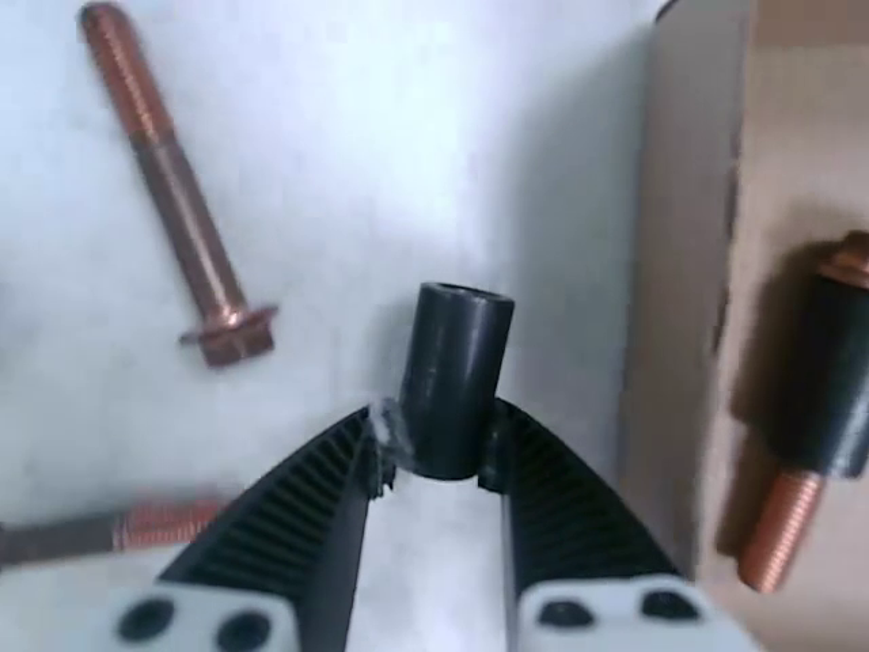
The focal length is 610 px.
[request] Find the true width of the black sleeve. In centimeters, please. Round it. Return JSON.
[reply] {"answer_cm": 2}
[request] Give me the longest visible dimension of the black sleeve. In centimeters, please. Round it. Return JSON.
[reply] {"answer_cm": 4}
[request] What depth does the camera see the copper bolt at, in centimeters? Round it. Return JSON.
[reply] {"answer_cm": 12}
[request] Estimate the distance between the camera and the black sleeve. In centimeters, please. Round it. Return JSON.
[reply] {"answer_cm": 11}
